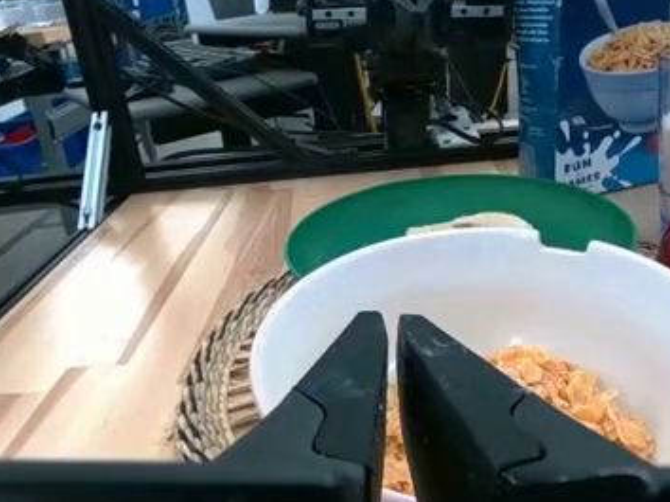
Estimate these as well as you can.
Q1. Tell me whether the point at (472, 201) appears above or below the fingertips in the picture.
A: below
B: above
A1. B

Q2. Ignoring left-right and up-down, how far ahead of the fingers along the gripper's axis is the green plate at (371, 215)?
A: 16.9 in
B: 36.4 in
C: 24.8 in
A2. A

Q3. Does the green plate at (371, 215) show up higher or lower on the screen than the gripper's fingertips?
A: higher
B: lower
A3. A

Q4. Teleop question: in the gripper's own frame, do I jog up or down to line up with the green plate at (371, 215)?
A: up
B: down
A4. B

